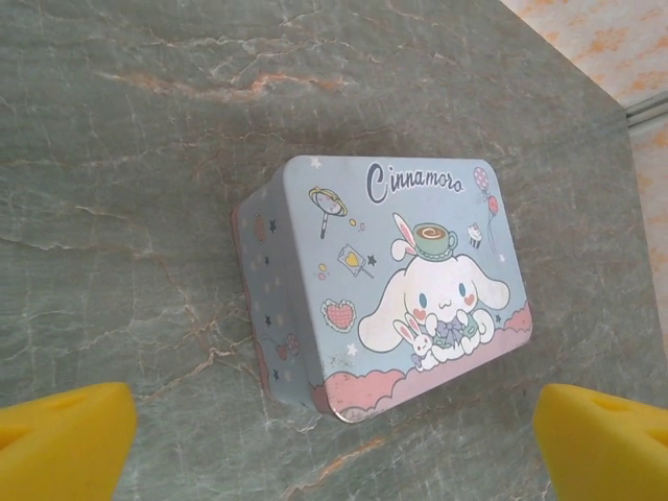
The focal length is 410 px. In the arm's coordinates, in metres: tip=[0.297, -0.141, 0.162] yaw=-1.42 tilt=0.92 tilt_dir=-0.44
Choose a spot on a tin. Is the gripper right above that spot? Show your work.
Tin: at (397, 271)
Spot straight below the gripper: (166, 381)
Error right in the picture ≈ 0.094 m
Error up in the picture ≈ 0.057 m
Picture right, in the arm's axes = (cos(yaw), sin(yaw)) = (cos(-1.42), sin(-1.42)) = (0.150, -0.989)
Picture up, in the arm's axes = (-sin(yaw), cos(yaw)) = (0.989, 0.150)
Move = error right × picture right + error up × picture up = 0.094 × (0.150, -0.989) + 0.057 × (0.989, 0.150) = (0.070, -0.084) m
Goal = tip + move = (0.297, -0.141) + (0.070, -0.084) = (0.367, -0.225) m
Length of the move = √(0.070² + (-0.084)²) = 0.109 m
Lined up (within 0.02 m)? 0.109 ≥ 0.02, so no
